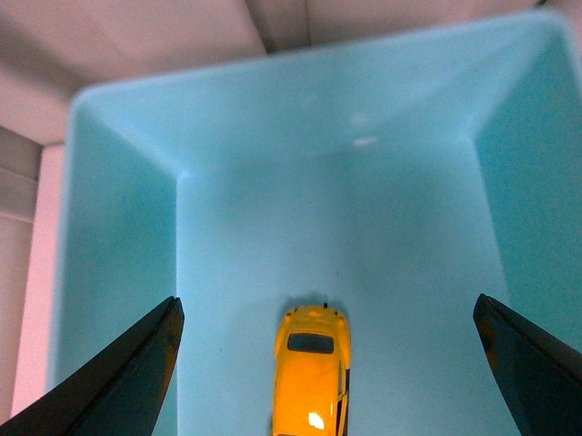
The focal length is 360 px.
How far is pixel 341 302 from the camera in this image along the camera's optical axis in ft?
0.791

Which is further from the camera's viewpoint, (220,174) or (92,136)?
(220,174)

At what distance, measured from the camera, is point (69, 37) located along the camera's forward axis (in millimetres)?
184

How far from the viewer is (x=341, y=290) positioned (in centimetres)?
24.3

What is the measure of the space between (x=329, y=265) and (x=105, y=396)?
19.2 centimetres

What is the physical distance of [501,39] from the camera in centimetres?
16.6

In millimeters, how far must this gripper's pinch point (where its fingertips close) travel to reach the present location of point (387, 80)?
137

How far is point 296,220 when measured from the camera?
10.17 inches

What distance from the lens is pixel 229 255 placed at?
259 millimetres

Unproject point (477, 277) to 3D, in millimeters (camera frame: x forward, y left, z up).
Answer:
(234, -121, -35)

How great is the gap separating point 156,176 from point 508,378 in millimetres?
225

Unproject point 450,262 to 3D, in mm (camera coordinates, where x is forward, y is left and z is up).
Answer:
(239, -105, -26)

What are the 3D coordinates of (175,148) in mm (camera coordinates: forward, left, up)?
(241, 76, 50)

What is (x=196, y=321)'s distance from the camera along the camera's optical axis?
251mm

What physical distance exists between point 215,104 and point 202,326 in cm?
14.7

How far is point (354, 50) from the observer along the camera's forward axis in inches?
6.59

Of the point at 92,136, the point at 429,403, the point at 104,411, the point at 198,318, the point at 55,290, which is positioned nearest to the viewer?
the point at 104,411

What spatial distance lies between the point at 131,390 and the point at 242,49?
167 mm

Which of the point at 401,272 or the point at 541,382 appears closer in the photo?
the point at 541,382

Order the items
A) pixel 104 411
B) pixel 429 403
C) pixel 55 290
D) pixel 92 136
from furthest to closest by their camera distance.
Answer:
pixel 429 403
pixel 92 136
pixel 55 290
pixel 104 411

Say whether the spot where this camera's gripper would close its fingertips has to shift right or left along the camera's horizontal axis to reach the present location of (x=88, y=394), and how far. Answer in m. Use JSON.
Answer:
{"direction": "left", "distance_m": 0.045}

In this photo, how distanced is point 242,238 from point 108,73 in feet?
0.432

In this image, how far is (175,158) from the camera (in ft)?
0.834

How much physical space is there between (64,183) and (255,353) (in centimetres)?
15.3

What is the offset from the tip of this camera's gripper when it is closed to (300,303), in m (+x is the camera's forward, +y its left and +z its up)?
(0.143, 0.002, -0.033)

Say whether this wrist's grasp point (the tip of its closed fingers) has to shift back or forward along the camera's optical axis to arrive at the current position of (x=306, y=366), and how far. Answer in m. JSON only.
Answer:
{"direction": "forward", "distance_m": 0.096}

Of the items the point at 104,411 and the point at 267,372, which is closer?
the point at 104,411
